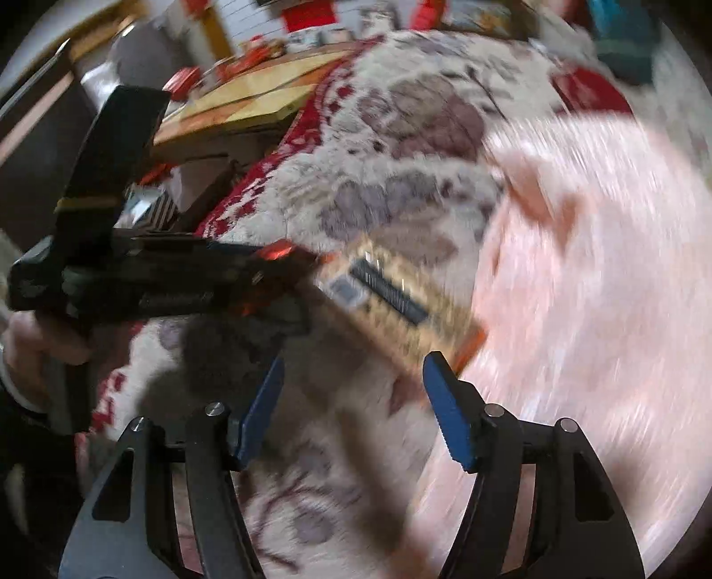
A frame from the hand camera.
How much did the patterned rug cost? I can't tell the rug's price from a photo.
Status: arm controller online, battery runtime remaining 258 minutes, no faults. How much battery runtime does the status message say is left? 258 minutes
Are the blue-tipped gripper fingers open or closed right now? The gripper is open, with a clear gap between its blue tips.
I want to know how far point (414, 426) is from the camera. 14.3 cm
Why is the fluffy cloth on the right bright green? It's pale pink, not green.
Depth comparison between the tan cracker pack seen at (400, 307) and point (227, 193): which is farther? point (227, 193)
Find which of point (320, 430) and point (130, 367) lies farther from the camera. point (130, 367)
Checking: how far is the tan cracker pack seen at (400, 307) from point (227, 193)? 30.8 cm
